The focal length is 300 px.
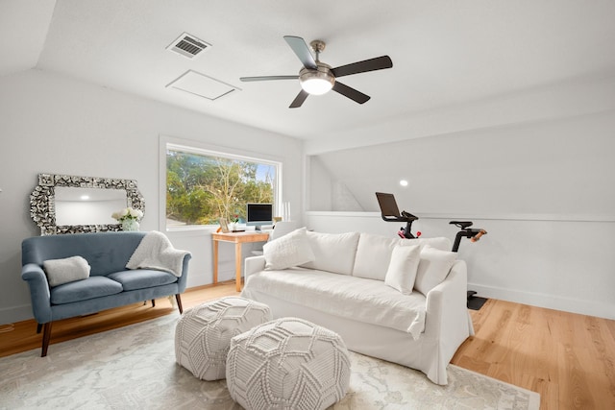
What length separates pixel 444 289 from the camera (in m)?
2.06

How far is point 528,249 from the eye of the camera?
366 centimetres

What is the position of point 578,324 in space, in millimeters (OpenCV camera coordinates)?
(2683, 1182, 3018)

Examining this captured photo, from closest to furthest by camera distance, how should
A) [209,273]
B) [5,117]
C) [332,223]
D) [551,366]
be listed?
1. [551,366]
2. [5,117]
3. [209,273]
4. [332,223]

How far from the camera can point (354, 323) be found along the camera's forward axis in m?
2.37

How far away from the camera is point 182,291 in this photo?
3.12 metres

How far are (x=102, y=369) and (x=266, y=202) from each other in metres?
3.55

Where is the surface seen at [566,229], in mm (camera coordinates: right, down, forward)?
(2934, 272, 3447)

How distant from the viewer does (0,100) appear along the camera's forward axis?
2.81 m

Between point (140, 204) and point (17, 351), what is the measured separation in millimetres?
1752

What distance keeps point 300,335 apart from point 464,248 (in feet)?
10.4

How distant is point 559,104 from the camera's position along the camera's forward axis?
3273 millimetres

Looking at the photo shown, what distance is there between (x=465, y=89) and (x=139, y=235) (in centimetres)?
393

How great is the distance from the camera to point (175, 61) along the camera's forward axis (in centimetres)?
278

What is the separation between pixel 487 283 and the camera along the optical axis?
3.91 metres

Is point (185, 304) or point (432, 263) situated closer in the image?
point (432, 263)

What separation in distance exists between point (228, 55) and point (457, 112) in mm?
2908

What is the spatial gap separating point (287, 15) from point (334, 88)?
67 cm

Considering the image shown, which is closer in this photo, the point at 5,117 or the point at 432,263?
the point at 432,263

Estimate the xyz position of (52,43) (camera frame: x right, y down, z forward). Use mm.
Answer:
(-2100, -1329, 2504)

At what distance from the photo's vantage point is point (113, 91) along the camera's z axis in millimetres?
3469

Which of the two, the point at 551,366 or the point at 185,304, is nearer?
the point at 551,366

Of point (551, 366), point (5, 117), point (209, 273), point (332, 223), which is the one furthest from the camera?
point (332, 223)
